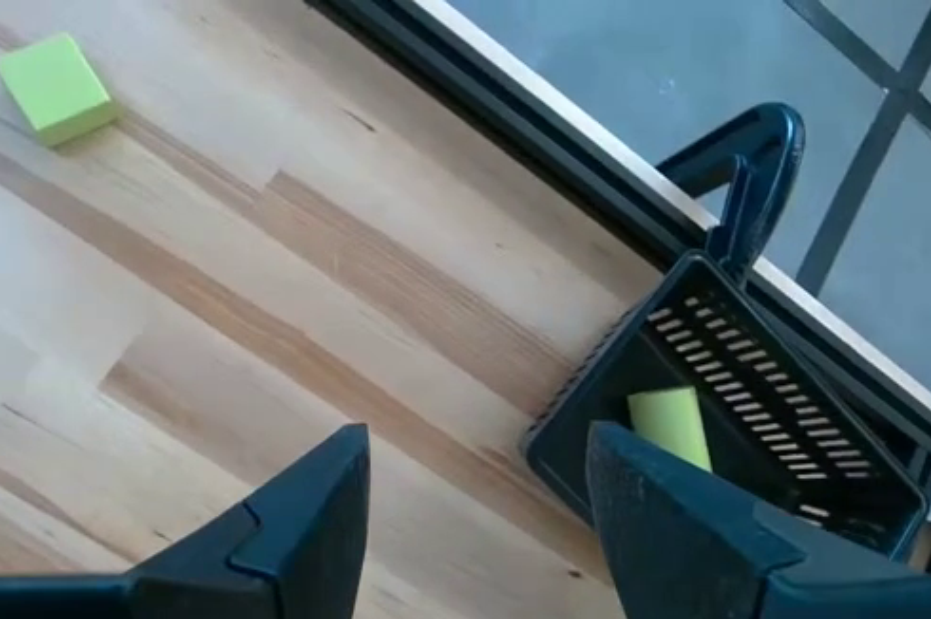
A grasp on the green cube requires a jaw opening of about 3.0 cm.
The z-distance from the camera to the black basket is 28.7 cm.
